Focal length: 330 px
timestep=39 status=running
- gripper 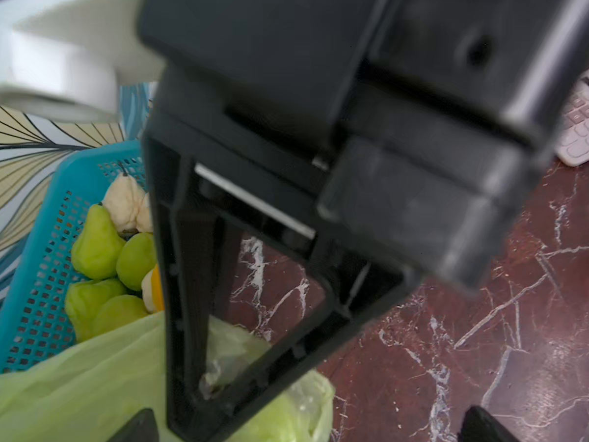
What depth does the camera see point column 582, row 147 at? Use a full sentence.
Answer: Point column 582, row 147 has a depth from the camera of 44.2 cm.
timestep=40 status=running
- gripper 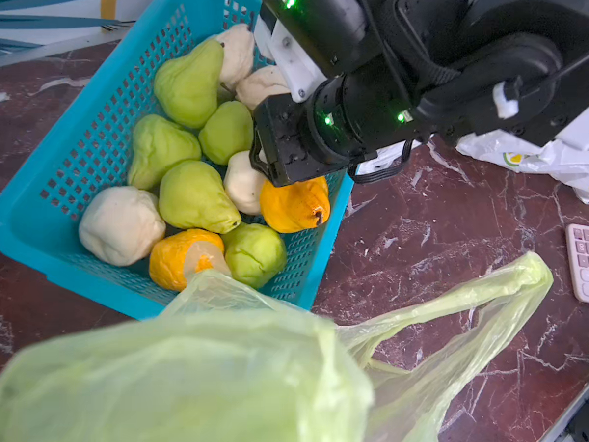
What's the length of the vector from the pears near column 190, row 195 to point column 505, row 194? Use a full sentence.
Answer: The segment joining the pears near column 190, row 195 and point column 505, row 194 has a length of 48.9 cm.
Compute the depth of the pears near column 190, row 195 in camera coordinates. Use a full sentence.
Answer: The depth of the pears near column 190, row 195 is 33.4 cm.
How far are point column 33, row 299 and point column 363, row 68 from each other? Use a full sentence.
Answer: Point column 363, row 68 lies at a distance from point column 33, row 299 of about 37.8 cm.
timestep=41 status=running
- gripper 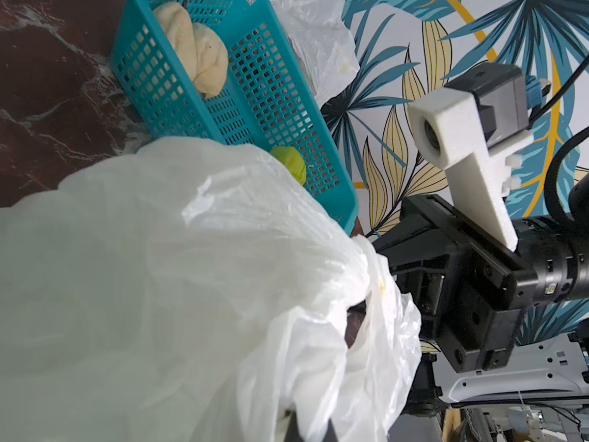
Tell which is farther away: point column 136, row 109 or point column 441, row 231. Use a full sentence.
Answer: Between point column 136, row 109 and point column 441, row 231, the object deeper in the scene is point column 136, row 109.
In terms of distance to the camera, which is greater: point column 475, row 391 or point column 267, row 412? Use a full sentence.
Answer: As for point column 475, row 391 and point column 267, row 412, the farther away is point column 475, row 391.
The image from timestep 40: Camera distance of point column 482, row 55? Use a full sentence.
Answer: Looking through the camera, point column 482, row 55 is about 14.2 cm away.
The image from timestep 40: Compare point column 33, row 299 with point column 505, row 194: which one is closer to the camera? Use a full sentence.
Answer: Between point column 33, row 299 and point column 505, row 194, the one that comes first in depth is point column 33, row 299.
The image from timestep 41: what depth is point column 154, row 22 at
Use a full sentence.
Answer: Point column 154, row 22 sits 29.1 cm from the camera.
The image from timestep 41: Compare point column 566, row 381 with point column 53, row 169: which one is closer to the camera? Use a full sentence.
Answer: Out of point column 566, row 381 and point column 53, row 169, closest to the camera is point column 53, row 169.
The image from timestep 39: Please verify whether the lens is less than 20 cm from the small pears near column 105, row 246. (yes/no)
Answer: No.
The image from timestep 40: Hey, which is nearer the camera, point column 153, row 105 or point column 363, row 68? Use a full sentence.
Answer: Between point column 153, row 105 and point column 363, row 68, the one closer to the camera is point column 363, row 68.
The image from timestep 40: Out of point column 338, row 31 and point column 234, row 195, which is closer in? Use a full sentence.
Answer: Of point column 338, row 31 and point column 234, row 195, nearest the camera position is point column 338, row 31.
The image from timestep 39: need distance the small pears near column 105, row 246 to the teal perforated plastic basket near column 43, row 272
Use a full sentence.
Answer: The actual distance between the small pears near column 105, row 246 and the teal perforated plastic basket near column 43, row 272 is close to 7.5 cm.
